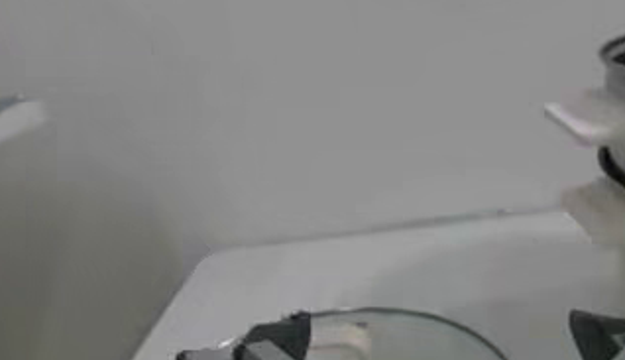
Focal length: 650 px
**Question:** Quick one: depth of pixel 46,164?
**Answer:** 31 inches

**Question:** Could you estimate how far the cover seen at 423,337 is from the camera?
**Answer:** 20 inches

**Question:** how far apart pixel 454,335 and pixel 378,162
**Answer:** 11 inches

**Question:** Work out how far pixel 124,266 is from the cover seen at 423,337.
**Answer:** 17 inches

